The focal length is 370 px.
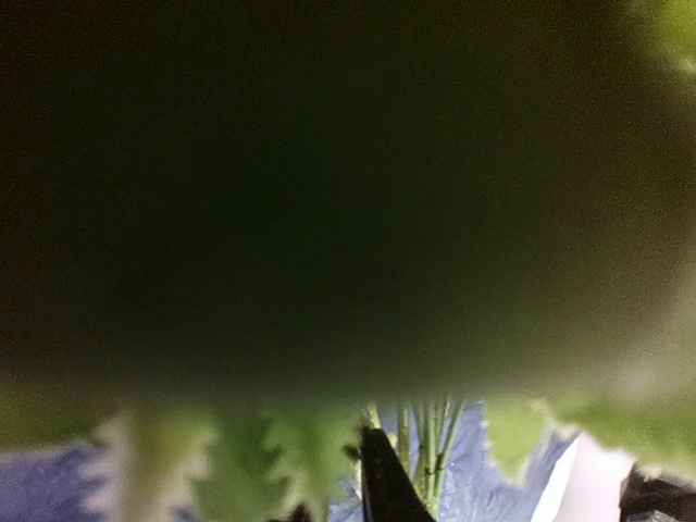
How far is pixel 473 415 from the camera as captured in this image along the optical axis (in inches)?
7.15

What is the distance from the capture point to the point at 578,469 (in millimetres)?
577

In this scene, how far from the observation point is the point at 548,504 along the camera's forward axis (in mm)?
404

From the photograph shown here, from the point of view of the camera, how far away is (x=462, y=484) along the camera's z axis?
17.7 cm

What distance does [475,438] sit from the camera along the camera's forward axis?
7.27 inches

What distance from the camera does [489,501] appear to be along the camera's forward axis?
210 mm

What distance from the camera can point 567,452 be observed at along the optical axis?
0.450m
